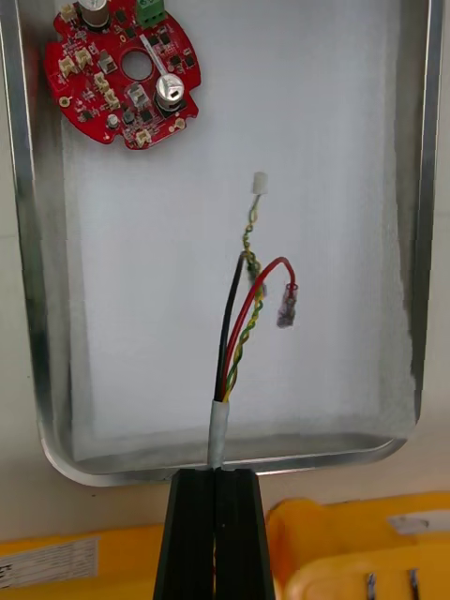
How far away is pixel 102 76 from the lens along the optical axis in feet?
0.719

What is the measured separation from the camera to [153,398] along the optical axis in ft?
0.868

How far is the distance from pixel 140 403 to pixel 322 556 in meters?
0.154

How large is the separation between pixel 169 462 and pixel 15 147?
224 mm

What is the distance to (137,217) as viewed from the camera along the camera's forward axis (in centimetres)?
24.4

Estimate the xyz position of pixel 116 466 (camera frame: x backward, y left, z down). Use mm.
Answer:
(-250, 68, 113)

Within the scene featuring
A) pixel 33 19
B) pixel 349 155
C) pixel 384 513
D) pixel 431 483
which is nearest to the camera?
pixel 33 19

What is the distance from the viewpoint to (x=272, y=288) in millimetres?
262

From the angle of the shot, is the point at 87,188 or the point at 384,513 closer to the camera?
the point at 87,188

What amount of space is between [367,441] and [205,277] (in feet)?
0.539

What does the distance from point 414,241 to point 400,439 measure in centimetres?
13.8

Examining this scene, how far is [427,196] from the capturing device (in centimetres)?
23.9

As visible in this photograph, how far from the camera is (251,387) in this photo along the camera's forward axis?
27.1 cm

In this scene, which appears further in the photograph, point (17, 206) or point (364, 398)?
point (364, 398)

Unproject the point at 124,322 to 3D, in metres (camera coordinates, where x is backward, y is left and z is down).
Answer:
(-0.254, 0.063, 0.016)

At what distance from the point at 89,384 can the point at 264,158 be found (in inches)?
7.77

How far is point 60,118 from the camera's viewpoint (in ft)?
0.757

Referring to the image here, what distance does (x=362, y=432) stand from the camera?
0.896ft

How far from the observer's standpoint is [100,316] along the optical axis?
0.826ft

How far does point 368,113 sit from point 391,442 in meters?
0.229

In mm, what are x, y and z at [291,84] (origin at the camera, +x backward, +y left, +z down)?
(-243, -49, -143)

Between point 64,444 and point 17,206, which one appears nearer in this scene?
point 17,206

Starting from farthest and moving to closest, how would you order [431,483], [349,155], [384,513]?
1. [431,483]
2. [384,513]
3. [349,155]
